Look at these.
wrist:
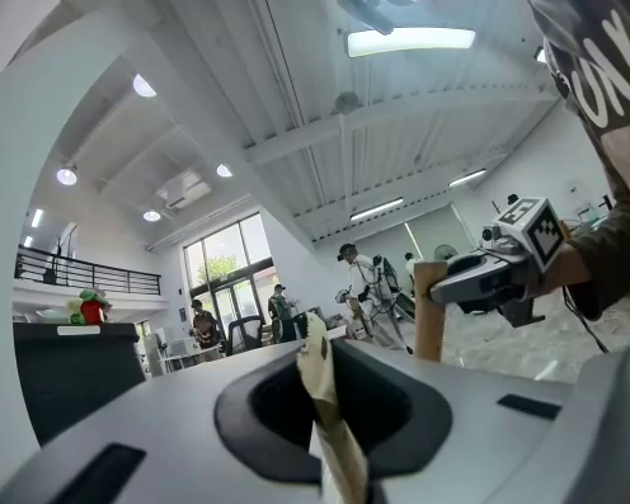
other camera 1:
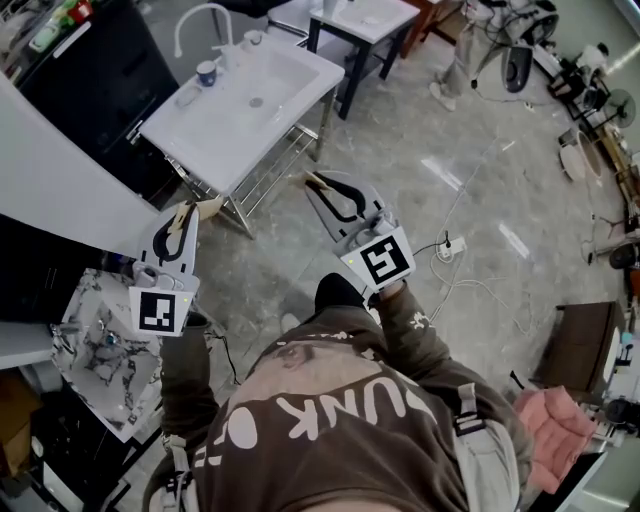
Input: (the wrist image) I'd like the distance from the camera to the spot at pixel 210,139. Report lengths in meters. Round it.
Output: 1.3
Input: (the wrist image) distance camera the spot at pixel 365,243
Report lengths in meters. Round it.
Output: 5.4
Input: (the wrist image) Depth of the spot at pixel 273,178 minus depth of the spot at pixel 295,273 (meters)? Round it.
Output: -3.1
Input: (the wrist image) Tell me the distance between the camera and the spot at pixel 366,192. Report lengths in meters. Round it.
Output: 3.6
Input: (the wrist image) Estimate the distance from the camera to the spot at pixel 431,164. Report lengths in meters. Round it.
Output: 3.4
